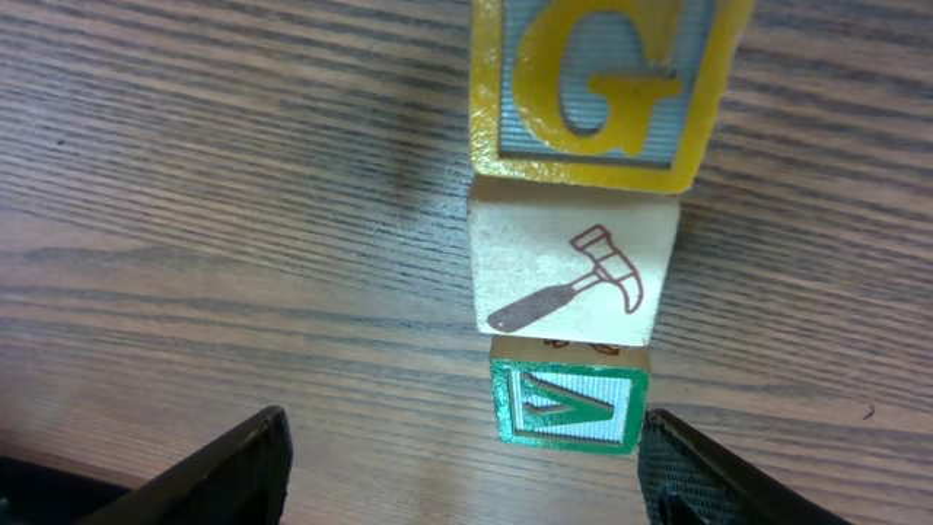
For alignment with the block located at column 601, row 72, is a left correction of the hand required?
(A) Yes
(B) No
B
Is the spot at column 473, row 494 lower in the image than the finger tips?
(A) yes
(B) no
A
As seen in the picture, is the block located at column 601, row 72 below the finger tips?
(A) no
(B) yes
A
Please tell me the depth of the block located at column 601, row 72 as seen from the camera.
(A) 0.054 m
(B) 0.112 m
A
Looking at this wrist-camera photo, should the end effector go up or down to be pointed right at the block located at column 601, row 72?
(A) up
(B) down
A
